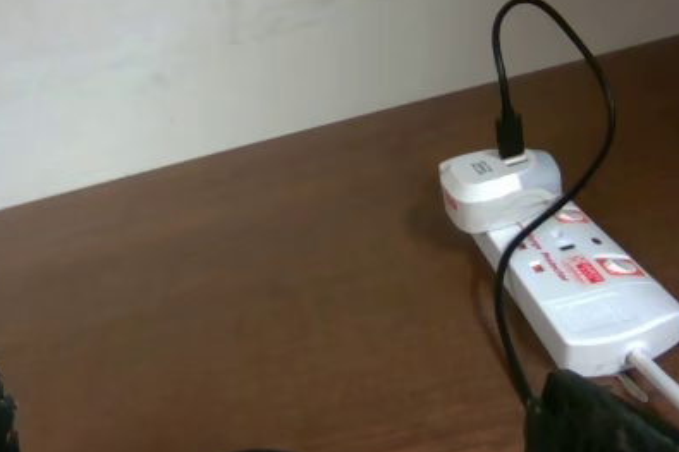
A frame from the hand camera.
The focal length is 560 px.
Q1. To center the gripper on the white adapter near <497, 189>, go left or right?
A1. Right.

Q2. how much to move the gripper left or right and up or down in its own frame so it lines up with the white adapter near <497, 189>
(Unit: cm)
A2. 13.6cm right; 7.3cm down.

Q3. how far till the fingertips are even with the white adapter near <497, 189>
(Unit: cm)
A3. 24.2cm.

